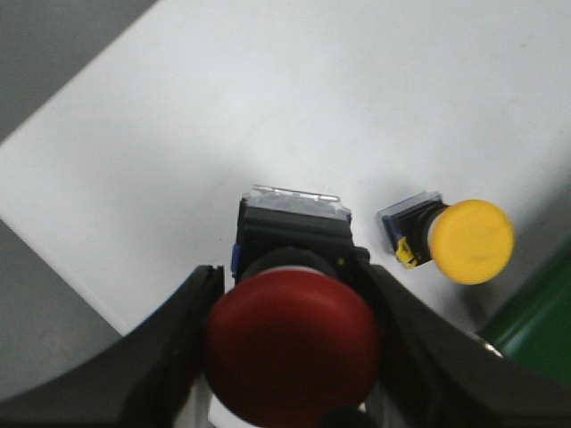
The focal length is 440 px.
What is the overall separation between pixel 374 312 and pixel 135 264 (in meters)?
0.18

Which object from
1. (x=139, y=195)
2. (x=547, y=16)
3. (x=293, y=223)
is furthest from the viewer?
(x=547, y=16)

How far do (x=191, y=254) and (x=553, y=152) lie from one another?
236 mm

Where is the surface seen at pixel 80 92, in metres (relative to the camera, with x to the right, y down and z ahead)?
(-0.112, -0.056, 0.241)

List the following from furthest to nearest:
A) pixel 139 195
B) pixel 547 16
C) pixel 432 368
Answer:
pixel 547 16 > pixel 139 195 > pixel 432 368

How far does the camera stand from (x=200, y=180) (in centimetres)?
25.3

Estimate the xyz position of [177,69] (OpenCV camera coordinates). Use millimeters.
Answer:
(-61, -70, 246)

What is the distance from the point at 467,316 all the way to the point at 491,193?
7.9 centimetres

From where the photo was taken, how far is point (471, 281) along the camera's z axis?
0.20m

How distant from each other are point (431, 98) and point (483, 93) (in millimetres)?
34

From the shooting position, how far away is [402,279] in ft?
0.90

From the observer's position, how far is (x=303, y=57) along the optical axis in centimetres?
25.6

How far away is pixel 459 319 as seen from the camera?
0.28m

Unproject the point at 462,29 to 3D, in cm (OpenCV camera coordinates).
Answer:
(10.7, -10.0, 26.7)

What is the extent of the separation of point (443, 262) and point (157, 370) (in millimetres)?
155

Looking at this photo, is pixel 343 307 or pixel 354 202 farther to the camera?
pixel 354 202

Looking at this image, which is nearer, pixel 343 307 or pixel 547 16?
pixel 343 307

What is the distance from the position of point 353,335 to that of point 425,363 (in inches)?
0.67

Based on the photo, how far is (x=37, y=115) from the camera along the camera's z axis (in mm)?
239

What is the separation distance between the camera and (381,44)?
10.29 inches

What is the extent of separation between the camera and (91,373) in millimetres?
69

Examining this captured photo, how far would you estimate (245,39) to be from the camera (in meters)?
0.25
